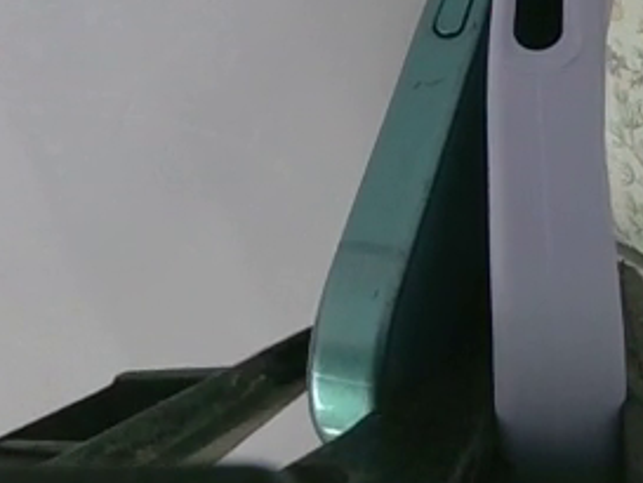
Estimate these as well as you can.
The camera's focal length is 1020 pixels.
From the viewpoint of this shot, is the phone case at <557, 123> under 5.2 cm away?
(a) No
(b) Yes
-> (a)
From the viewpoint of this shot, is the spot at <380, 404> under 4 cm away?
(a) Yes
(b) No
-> (b)
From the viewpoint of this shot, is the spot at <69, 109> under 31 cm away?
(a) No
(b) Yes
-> (a)
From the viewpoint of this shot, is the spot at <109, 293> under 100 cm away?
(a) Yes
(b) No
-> (a)
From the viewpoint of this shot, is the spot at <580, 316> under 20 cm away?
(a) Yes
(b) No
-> (a)
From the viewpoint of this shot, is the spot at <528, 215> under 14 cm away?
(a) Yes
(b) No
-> (a)
